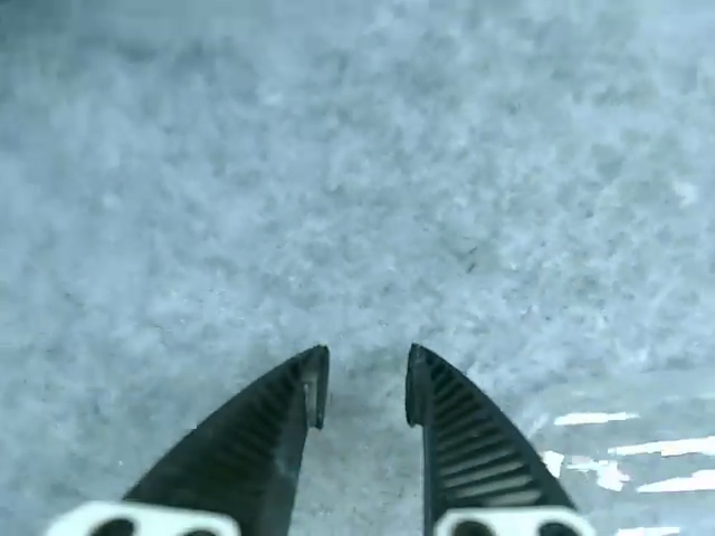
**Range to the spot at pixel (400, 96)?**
It's roughly 10.5 cm from the lens.

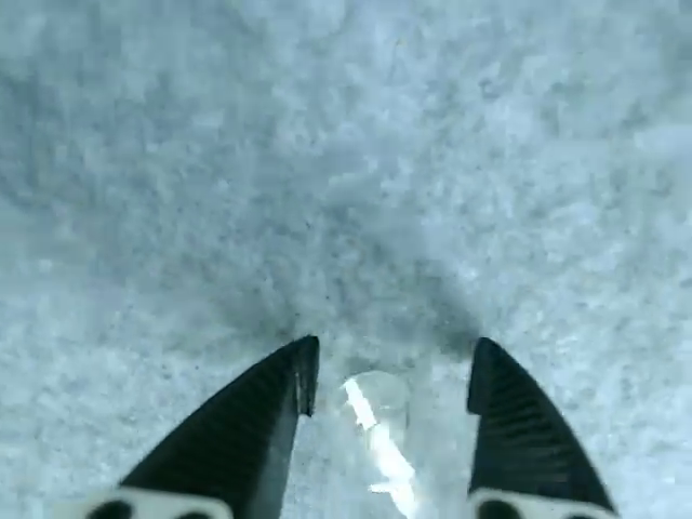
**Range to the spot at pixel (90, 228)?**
It's roughly 10.9 cm from the lens.

